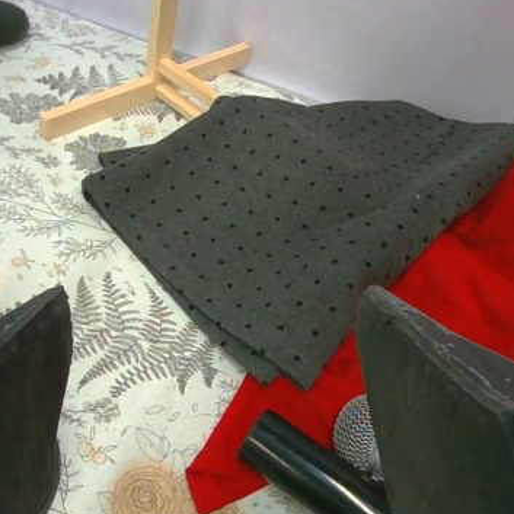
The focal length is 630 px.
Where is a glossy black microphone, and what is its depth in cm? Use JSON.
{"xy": [302, 469], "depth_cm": 35.1}
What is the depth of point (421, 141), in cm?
62.8
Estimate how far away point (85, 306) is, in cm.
45.1
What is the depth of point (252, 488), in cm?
37.3
